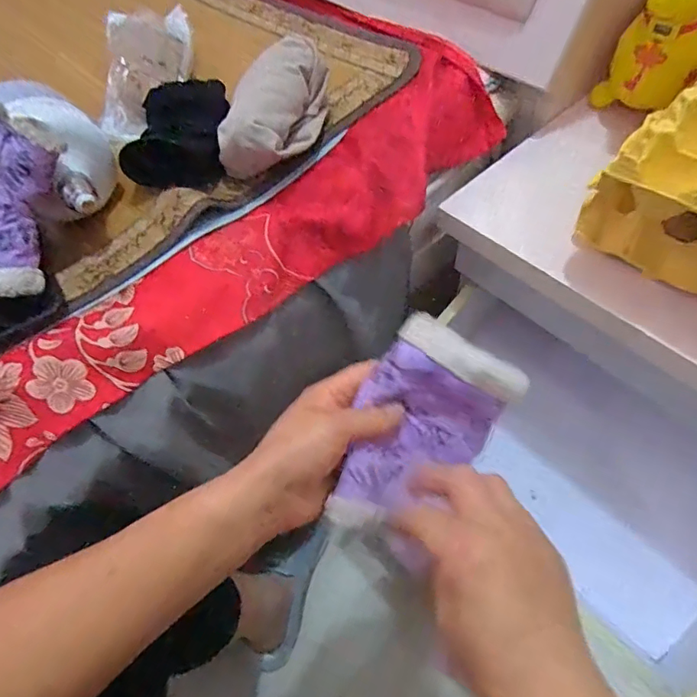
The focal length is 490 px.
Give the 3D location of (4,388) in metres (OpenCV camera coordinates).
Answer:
(-0.240, 0.028, 0.339)

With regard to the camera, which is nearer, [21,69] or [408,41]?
[408,41]

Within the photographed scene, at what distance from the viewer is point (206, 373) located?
0.39 meters

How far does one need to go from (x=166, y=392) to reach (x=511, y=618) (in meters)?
0.28

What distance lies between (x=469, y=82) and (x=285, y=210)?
8.86 inches

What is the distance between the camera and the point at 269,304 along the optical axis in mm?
405

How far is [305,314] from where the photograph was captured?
17.29 inches

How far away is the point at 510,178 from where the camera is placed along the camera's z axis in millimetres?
473

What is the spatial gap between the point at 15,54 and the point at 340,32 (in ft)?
2.57

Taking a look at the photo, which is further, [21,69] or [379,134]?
[21,69]

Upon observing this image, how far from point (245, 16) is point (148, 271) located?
42.7 centimetres

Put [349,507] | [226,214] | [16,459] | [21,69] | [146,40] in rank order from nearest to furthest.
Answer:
1. [349,507]
2. [16,459]
3. [226,214]
4. [146,40]
5. [21,69]

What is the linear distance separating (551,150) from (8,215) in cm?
48.4

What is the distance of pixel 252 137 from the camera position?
383mm

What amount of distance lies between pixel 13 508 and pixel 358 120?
1.410 feet

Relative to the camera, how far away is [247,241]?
41.0 centimetres

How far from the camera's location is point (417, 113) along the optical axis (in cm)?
44.8

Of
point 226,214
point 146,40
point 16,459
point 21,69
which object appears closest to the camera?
point 16,459

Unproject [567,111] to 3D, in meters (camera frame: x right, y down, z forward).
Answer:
(0.235, -0.255, 0.522)

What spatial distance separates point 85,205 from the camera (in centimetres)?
38.2

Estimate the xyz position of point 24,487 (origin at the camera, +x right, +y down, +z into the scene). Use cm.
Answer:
(-22.9, 9.8, 34.3)

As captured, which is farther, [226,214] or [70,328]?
[226,214]

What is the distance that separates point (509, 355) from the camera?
54.4cm
